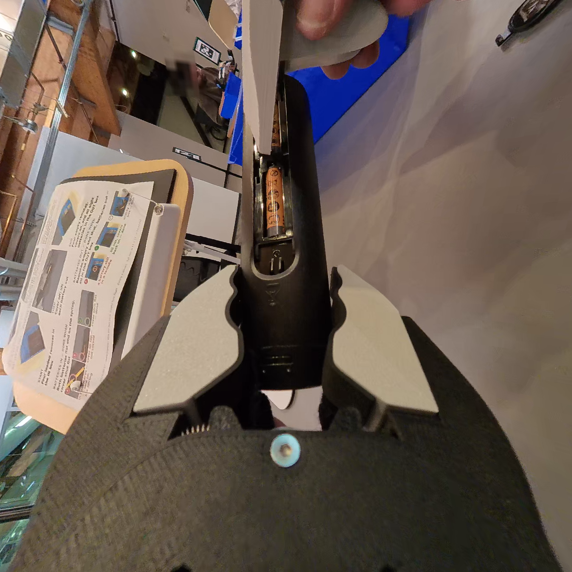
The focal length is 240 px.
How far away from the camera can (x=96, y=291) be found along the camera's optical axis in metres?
0.288

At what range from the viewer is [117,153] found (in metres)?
3.988

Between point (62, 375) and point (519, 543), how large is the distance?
41.2 cm

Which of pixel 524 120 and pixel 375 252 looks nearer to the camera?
pixel 524 120

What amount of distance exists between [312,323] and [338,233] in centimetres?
18.3

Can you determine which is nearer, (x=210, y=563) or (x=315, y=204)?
(x=210, y=563)

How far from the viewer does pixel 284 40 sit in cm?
10.1

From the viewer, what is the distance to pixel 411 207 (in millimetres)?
181

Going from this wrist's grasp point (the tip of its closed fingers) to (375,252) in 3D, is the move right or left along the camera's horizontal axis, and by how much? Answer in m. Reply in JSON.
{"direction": "right", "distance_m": 0.077}

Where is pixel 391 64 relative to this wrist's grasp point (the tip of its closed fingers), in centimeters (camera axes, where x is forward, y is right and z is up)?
(8.4, 9.9, 20.0)

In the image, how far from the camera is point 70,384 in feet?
0.945

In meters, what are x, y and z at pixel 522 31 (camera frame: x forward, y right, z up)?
(0.132, 0.131, 0.141)

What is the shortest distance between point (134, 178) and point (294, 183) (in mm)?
295

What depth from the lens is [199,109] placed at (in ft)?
10.909

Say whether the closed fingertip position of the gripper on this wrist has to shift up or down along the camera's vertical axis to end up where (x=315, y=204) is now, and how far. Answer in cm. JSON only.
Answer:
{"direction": "up", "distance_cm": 2.9}

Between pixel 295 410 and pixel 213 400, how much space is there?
0.795 feet

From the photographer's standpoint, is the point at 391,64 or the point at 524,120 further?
the point at 391,64

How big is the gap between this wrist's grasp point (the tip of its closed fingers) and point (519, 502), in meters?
0.119

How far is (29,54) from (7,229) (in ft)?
6.295

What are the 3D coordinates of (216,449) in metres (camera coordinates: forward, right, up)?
(0.049, -0.014, -0.033)

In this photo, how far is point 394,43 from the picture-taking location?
0.688 ft

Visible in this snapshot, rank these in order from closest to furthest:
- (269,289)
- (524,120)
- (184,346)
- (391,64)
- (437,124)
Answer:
(184,346) < (269,289) < (524,120) < (437,124) < (391,64)

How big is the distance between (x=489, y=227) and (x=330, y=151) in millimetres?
234

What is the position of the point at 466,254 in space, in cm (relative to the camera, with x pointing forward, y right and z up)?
(14.1, 10.6, 1.9)

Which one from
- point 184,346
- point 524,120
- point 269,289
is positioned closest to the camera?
point 184,346

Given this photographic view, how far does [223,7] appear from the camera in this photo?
1903 mm

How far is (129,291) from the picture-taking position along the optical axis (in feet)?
0.913
